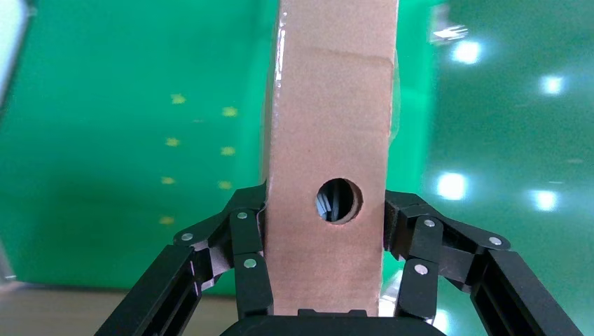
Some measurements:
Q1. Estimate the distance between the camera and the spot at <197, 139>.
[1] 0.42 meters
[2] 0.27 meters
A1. 1

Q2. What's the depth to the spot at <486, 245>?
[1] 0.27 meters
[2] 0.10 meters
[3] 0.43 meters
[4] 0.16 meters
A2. 2

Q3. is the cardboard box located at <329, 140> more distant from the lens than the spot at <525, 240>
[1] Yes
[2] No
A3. 2

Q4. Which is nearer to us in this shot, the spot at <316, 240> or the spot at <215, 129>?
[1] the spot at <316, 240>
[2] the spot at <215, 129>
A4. 1

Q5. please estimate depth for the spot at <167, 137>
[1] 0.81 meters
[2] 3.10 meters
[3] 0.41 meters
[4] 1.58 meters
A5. 3

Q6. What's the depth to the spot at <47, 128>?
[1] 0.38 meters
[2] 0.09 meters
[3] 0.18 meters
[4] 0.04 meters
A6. 1

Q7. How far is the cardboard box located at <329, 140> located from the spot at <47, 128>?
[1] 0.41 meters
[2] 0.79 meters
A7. 1

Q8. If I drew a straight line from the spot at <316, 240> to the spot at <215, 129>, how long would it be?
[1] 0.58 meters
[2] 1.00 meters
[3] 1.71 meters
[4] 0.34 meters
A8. 4

